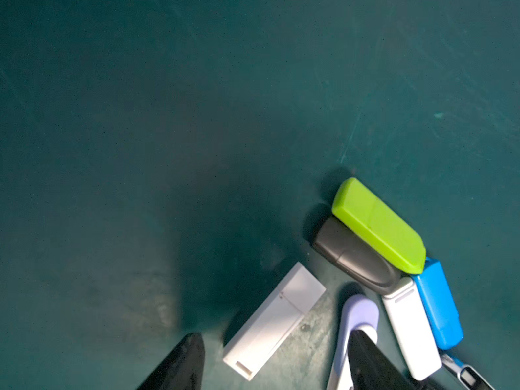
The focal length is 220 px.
The breadth of the lime-green drive at (379, 224) is about 2 centimetres.
In the real world, the longest dimension of the lime-green drive at (379, 224) is about 6 centimetres.
In the real scene, the lime-green drive at (379, 224) and the lavender-ended white stick at (357, 313) are separated by 4 centimetres, point to point.
